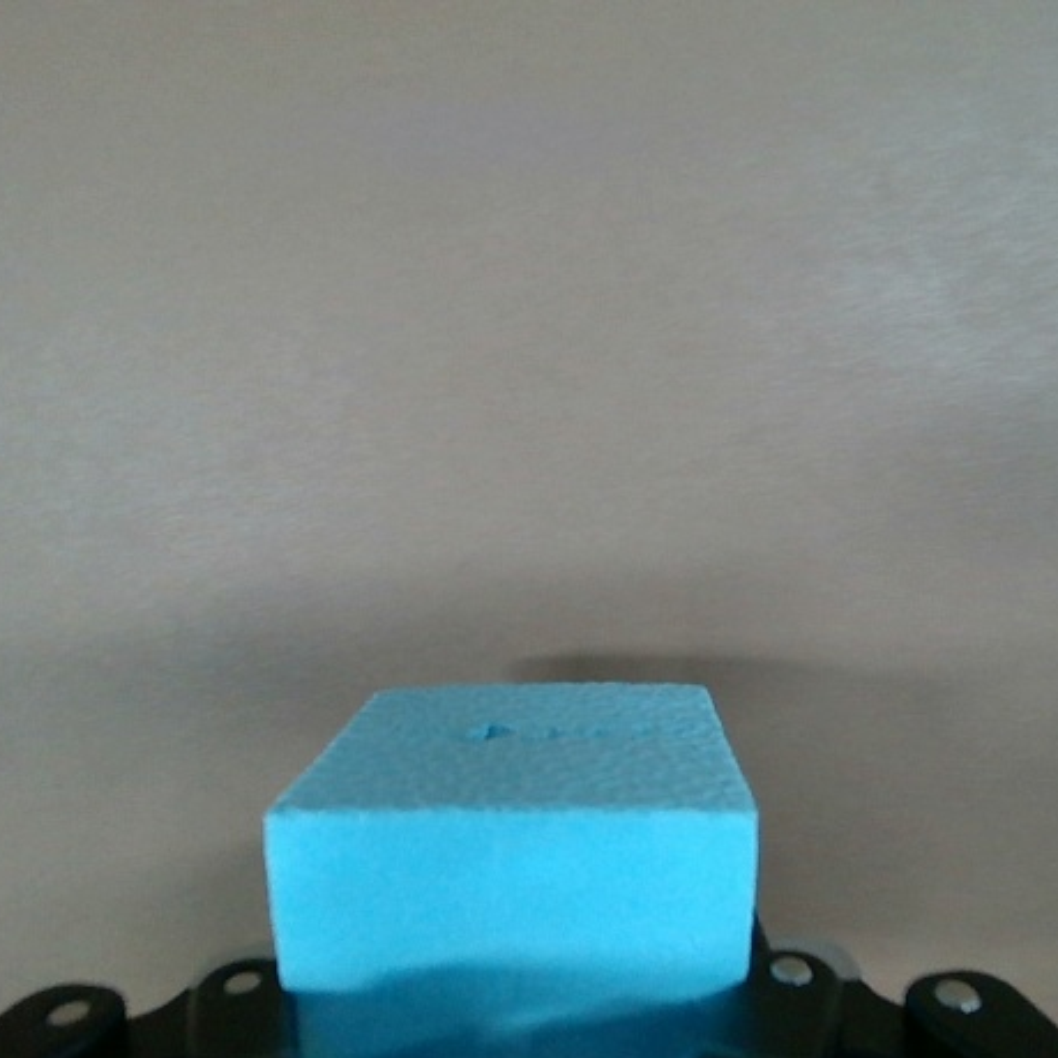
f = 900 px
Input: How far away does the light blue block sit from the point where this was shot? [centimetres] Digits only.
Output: 10.2
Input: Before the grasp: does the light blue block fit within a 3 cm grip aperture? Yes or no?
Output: no
